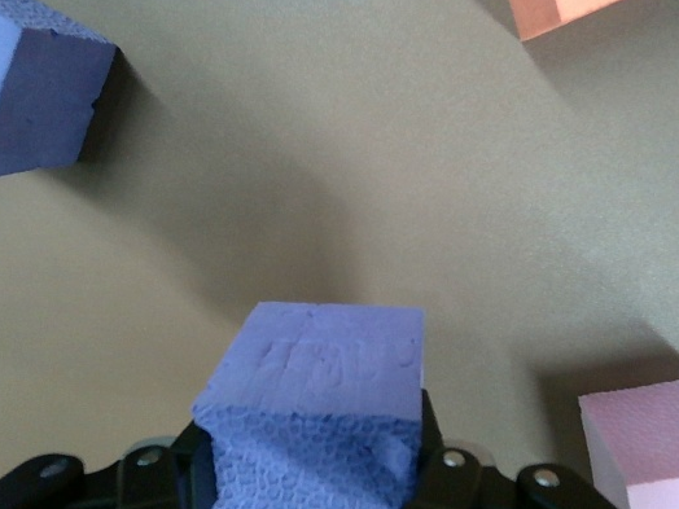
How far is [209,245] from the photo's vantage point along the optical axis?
0.24 m

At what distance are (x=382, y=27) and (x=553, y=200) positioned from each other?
10.3 cm

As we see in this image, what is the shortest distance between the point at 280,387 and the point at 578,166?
15.5 cm

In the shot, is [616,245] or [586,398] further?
[586,398]

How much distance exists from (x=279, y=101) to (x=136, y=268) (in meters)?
0.11

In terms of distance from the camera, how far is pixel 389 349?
0.502 ft

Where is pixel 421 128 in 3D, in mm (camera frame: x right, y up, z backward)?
(35, 54, -212)

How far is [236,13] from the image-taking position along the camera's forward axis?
0.21 meters

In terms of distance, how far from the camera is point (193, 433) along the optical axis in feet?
0.43

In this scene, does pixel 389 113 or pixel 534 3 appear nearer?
pixel 534 3

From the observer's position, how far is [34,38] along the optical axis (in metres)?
0.17

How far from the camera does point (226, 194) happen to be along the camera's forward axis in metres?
0.23

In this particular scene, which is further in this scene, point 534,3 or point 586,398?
point 586,398

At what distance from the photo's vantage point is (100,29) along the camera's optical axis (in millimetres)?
218

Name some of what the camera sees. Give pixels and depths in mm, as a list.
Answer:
- purple block (316, 421): 125 mm

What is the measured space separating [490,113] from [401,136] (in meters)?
0.04

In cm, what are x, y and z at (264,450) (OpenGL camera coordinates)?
(-1.9, -5.0, -13.0)

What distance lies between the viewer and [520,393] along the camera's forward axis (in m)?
0.24
